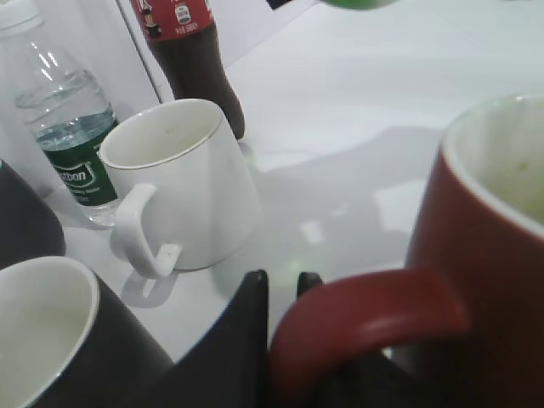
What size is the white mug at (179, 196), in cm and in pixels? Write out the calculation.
Actual size ≈ 11.3 cm
Edges: (148, 109), (205, 267)
Size in the image = √((205 - 148)² + (267 - 109)²) = 168 px
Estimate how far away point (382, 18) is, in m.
0.547
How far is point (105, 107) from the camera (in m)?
0.295
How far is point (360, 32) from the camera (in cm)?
52.6
